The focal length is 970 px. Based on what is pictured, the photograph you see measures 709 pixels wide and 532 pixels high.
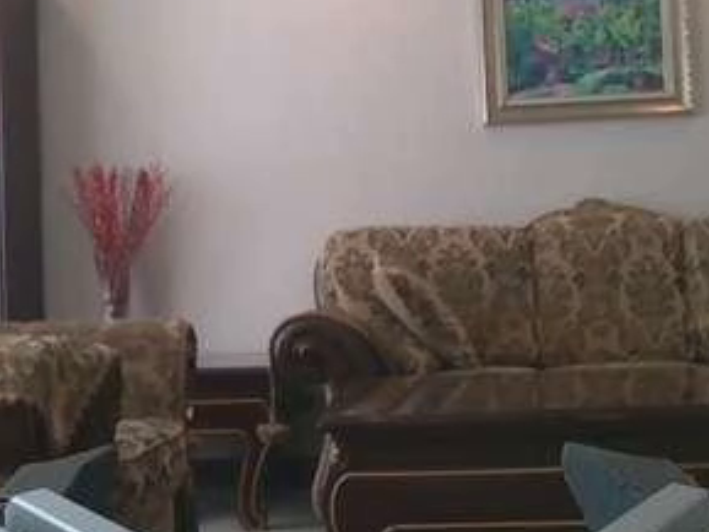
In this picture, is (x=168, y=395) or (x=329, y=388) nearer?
(x=168, y=395)

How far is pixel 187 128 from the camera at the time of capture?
3.854 meters

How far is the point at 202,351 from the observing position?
3.774 m

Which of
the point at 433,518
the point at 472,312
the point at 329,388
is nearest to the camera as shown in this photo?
the point at 433,518

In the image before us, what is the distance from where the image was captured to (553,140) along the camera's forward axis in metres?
3.807

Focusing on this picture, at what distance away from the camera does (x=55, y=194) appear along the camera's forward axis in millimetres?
3860

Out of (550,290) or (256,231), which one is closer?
(550,290)

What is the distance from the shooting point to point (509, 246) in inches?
138.66

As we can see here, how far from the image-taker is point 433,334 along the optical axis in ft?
9.898

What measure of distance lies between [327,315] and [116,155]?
140.3cm

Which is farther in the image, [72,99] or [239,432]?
[72,99]

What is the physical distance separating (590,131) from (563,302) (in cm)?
75.7

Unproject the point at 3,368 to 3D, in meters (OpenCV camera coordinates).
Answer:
(-0.517, 0.152, 1.396)

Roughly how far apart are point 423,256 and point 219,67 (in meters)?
1.161

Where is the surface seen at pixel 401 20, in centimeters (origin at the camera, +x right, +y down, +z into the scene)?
(18.1, -97.6, 384.1)

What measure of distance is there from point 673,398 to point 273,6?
2614 millimetres

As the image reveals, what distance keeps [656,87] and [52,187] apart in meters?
2.418

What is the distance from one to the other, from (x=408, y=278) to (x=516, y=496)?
1.357m

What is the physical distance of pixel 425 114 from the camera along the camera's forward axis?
3.825 m

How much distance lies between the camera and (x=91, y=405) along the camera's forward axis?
151.0cm

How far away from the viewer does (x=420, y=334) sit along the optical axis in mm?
3010

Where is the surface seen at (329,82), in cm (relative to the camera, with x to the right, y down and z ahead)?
(-10.2, -73.3, 384.2)

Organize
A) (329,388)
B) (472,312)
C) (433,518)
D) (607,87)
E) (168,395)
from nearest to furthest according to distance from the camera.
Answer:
(433,518) < (168,395) < (329,388) < (472,312) < (607,87)
